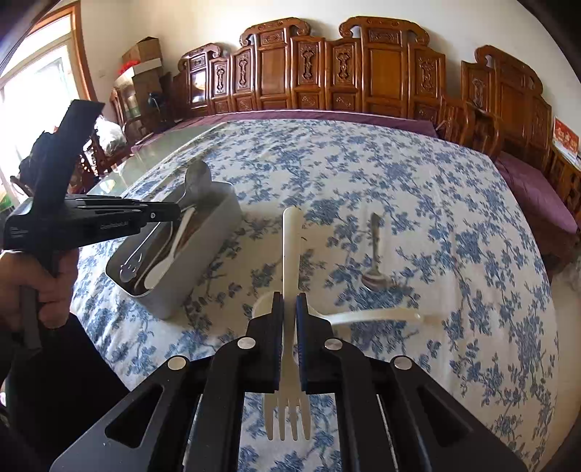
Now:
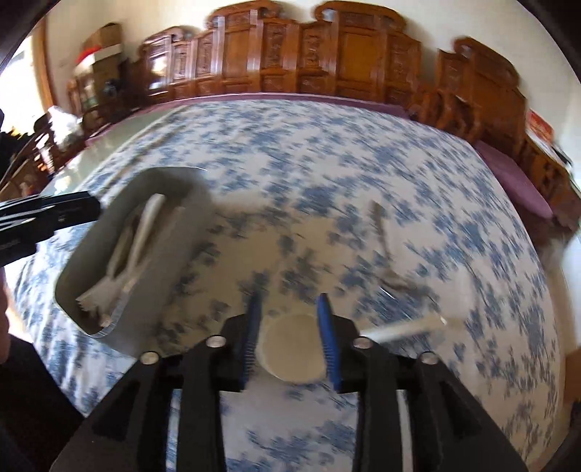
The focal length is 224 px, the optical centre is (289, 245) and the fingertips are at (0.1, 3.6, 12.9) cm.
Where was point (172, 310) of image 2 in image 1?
[199, 288]
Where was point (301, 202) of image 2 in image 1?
[311, 212]
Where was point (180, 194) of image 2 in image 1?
[214, 203]
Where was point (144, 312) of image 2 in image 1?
[178, 286]
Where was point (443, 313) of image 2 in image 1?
[420, 311]
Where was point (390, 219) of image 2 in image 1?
[386, 227]
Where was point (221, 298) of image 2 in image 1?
[237, 281]
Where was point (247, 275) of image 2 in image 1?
[259, 266]
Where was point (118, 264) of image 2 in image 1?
[161, 251]
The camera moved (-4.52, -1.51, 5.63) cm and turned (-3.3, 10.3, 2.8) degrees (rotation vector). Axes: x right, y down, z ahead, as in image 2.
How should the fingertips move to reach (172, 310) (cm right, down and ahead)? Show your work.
In image 1: (199, 288)
Lens distortion: too large to triangulate
Depth ≈ 18.3 cm
Right of the camera ≈ -10.9 cm
Down from the camera ≈ 6.2 cm
From the fingertips = (right, down, depth) − fingertips = (-10.9, 6.2, 18.3) − (0.1, 3.6, 12.9) = (-11.0, 2.6, 5.4) cm
Between the fingers? no
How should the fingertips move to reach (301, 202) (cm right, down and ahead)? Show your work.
In image 1: (311, 212)
Lens distortion: small
Without the rotation = (311, 212) rotated by (3.3, -10.3, -2.8) degrees = (269, 199)
Disparity in x = 269 − 301 = -32 px
Pixels from centre = 269 − 289 = -20 px
Depth = (focal length × move right − pixels from centre × move ahead) / disparity = (224 × (-4.52) − (-20) × 5.63) / (-32) = (-1012.48 − (-112.6)) / (-32) = -899.88 / (-32) = 28.1 cm
Right of the camera ≈ 1.6 cm
Down from the camera ≈ -5.5 cm
From the fingertips = (right, down, depth) − fingertips = (1.6, -5.5, 28.1) − (0.1, 3.6, 12.9) = (1.5, -9.1, 15.2) cm
Between the fingers? no
